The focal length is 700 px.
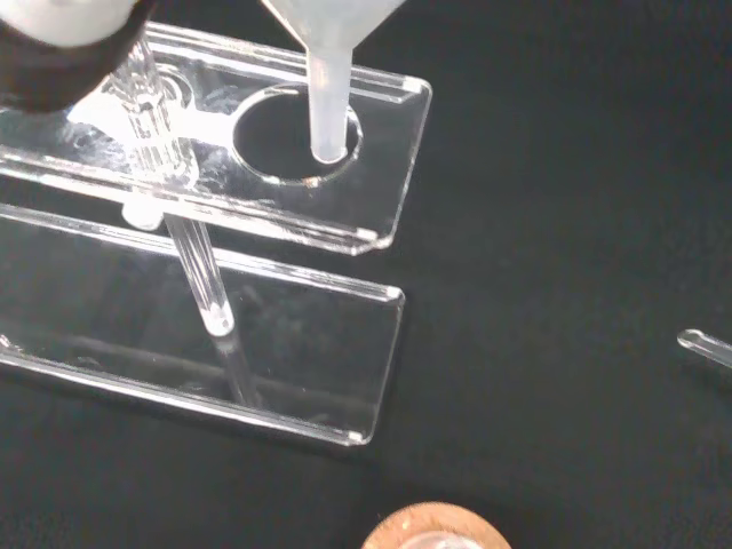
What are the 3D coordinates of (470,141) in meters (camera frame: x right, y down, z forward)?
(0.071, -0.094, 0.489)

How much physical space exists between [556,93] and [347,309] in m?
0.237

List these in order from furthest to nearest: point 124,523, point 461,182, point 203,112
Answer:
1. point 461,182
2. point 124,523
3. point 203,112

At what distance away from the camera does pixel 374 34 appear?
543 millimetres

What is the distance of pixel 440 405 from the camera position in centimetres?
38.8

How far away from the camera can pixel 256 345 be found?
0.402 m

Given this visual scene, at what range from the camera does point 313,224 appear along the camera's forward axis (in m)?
0.234

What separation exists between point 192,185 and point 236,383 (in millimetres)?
175

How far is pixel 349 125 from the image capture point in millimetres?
253

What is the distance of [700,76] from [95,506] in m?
0.498

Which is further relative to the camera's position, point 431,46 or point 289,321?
point 431,46

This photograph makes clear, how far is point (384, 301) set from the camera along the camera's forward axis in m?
0.419

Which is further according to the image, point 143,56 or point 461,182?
point 461,182

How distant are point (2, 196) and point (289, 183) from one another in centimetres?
30.0

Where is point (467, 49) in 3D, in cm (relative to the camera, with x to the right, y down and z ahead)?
(7.5, -17.3, 53.7)

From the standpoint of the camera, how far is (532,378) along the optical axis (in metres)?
0.398

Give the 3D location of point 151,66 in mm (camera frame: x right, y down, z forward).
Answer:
(-73, -70, 236)

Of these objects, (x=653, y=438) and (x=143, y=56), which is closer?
(x=143, y=56)

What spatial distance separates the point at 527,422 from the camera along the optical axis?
1.260ft

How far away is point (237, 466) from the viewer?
14.50 inches

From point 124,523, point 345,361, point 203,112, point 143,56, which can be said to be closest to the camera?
point 143,56

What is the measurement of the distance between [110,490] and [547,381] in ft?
0.791

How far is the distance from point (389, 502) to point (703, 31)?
1.455ft
